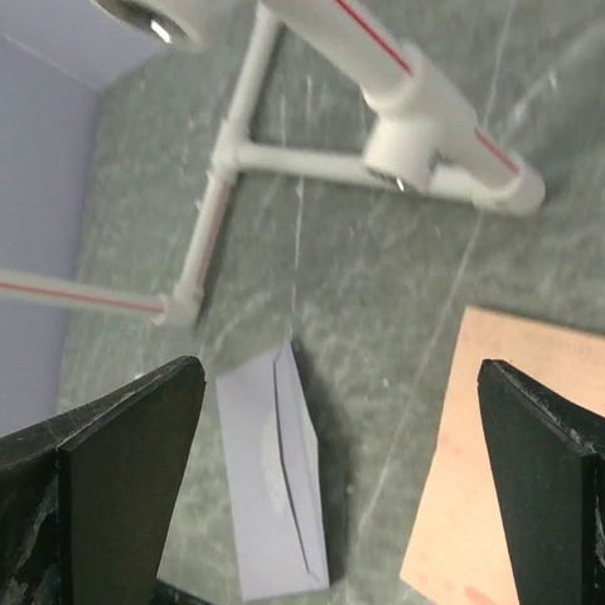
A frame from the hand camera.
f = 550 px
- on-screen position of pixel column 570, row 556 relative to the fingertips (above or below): below
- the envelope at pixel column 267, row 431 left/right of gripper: left
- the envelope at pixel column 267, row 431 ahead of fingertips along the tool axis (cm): 16.1
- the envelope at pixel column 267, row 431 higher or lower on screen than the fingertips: lower
